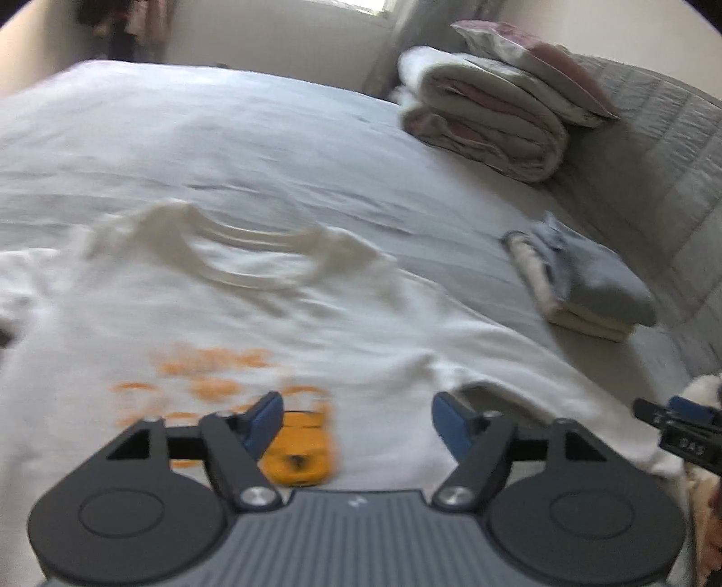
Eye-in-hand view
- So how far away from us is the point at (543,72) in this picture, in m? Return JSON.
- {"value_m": 0.619}
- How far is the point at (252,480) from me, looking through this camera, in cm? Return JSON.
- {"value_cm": 6.4}
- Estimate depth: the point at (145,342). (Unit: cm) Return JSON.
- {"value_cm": 18.8}
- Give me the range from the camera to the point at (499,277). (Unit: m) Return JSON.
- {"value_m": 0.389}
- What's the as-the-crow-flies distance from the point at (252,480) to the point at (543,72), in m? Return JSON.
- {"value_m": 1.033}
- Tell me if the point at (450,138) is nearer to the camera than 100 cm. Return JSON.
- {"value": true}
